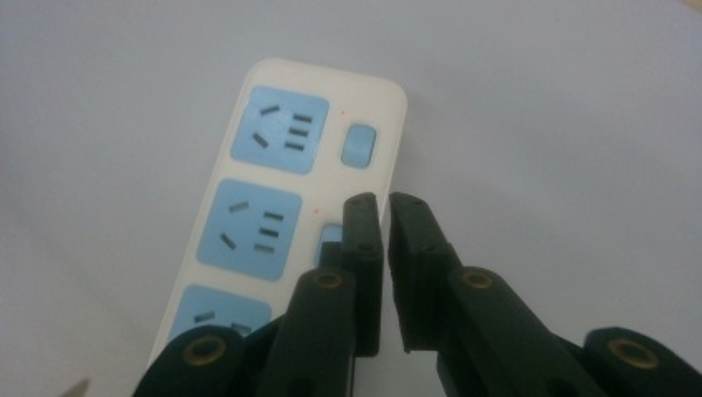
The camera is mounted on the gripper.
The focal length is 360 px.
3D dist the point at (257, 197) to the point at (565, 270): 5.4 in
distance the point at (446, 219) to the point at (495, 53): 3.7 in
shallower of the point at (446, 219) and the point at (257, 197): the point at (257, 197)
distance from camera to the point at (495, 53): 7.4 in
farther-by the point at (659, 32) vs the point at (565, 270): 1.1 in
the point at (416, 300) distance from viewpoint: 3.0 in
